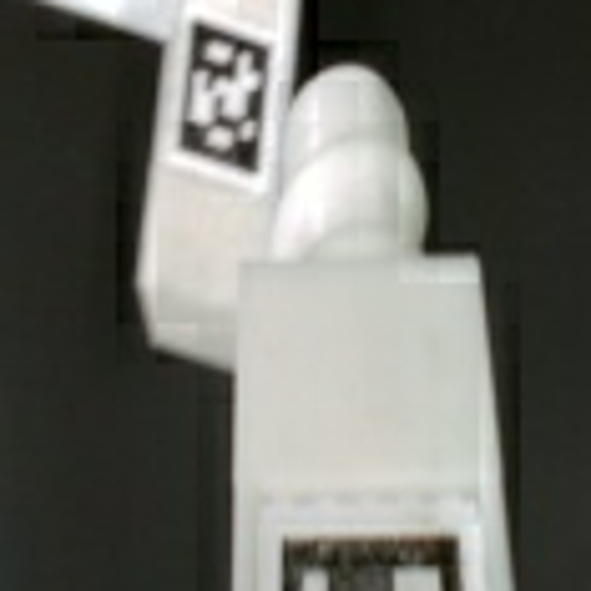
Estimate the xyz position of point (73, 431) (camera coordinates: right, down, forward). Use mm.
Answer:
(-58, 20, 209)

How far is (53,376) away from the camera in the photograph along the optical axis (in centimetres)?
21.1

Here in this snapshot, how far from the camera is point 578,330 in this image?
224 mm

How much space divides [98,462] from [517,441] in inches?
4.46

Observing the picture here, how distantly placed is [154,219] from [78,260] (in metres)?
0.037

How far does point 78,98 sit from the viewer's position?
0.224m

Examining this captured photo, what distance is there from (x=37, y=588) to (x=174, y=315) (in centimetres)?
5.3

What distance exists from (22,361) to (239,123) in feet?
0.224

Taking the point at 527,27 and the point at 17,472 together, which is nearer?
the point at 17,472

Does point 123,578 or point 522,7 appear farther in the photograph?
point 522,7

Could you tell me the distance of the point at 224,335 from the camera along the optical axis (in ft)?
0.648

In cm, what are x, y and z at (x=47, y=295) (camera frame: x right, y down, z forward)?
(-6.5, 0.0, 21.4)

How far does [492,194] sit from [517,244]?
0.036ft

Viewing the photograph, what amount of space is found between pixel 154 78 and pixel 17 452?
0.068 m

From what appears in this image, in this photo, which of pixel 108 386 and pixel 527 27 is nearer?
pixel 108 386

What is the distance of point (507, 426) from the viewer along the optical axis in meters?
0.219

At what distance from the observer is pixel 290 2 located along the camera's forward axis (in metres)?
0.201

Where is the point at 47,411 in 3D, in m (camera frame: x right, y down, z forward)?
(-0.064, 0.017, 0.209)

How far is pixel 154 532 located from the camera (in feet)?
0.678

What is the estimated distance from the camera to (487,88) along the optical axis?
23.4 cm

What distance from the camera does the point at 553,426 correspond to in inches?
8.63
